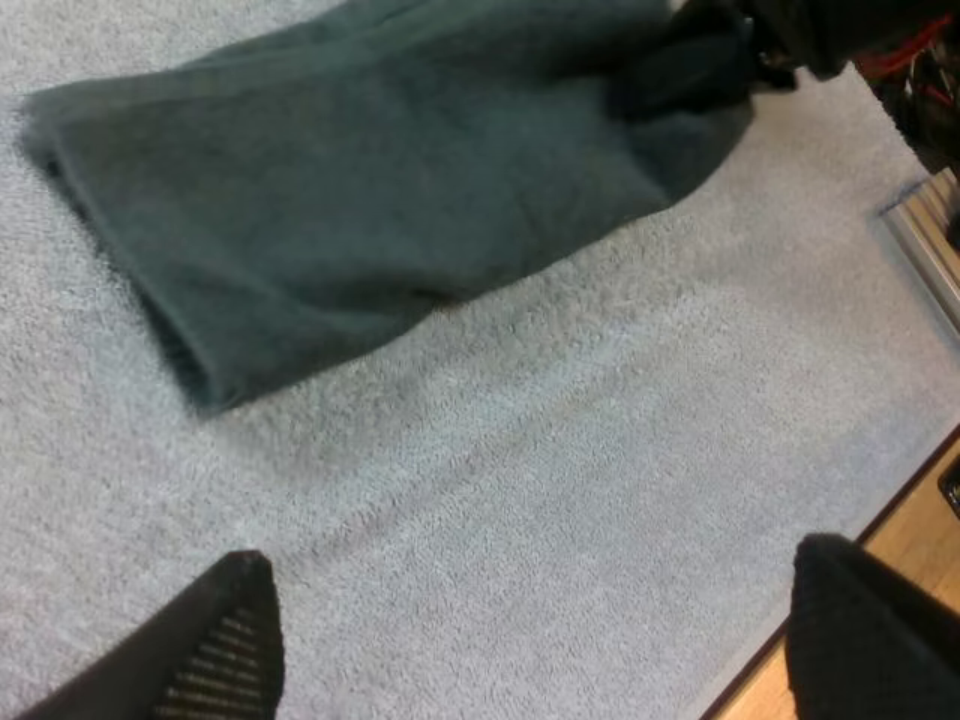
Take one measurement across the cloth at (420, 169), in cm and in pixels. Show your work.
Actual size ≈ 26.8 cm
Edge pixels: (114, 256), (749, 77)
Size in pixels = √((749 − 114)² + (256 − 77)²) = 660 px
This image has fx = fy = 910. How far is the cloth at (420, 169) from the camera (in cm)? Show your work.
Distance from the camera = focal length × actual size / size in pixels = 910 × 26.8 / 660 = 37.0 cm
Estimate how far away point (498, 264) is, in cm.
39.1
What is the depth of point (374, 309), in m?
0.357
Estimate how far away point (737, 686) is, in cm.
37.9
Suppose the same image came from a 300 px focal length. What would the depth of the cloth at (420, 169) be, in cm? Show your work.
Distance from the camera = focal length × actual size / size in pixels = 300 × 26.8 / 660 = 12.2 cm
